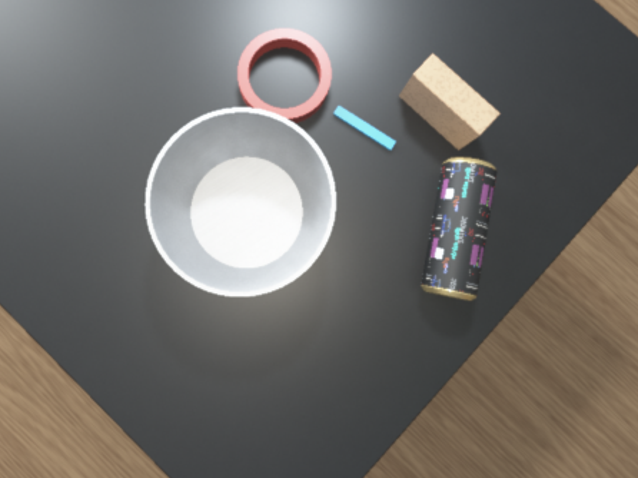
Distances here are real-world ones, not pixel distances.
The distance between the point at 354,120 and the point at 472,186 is 0.14 metres.
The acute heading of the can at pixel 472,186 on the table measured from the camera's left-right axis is 78°.
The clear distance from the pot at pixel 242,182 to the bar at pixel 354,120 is 0.07 metres.
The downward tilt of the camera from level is 85°.
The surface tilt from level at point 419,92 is 89°.
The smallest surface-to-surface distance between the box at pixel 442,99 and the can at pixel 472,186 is 0.02 metres.
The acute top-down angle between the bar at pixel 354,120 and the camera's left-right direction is 33°.
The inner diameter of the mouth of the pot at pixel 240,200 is 0.16 metres.
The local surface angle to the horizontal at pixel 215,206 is 0°.
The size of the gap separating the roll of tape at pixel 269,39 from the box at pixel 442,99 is 0.08 metres.
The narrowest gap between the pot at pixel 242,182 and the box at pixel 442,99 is 0.12 metres.
